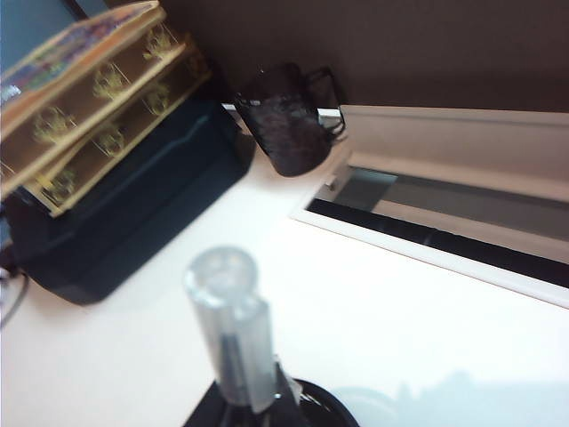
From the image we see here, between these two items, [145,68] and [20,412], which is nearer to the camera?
[20,412]

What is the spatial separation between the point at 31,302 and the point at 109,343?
19.2cm

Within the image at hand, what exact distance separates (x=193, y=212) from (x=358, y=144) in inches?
8.06

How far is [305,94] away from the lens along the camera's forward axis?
0.420 metres

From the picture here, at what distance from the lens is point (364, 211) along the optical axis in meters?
0.371

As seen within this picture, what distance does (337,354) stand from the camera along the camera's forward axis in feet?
0.939

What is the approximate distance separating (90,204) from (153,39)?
19.6 centimetres

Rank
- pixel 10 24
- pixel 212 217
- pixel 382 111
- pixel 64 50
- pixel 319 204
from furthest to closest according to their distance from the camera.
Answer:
1. pixel 10 24
2. pixel 64 50
3. pixel 212 217
4. pixel 319 204
5. pixel 382 111

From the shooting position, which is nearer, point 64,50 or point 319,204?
point 319,204

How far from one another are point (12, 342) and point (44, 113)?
270 mm

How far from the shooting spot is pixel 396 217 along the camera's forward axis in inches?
13.83

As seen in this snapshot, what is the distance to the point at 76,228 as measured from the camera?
0.404 m

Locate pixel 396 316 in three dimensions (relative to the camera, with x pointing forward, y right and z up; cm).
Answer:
(28.7, 7.5, -7.4)

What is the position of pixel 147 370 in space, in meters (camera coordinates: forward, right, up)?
(0.352, -0.123, -0.137)

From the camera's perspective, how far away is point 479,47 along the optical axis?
30.8 centimetres

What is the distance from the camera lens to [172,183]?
447mm

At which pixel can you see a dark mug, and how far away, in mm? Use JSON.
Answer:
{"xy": [290, 115], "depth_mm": 413}

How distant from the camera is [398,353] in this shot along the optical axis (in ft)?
0.881
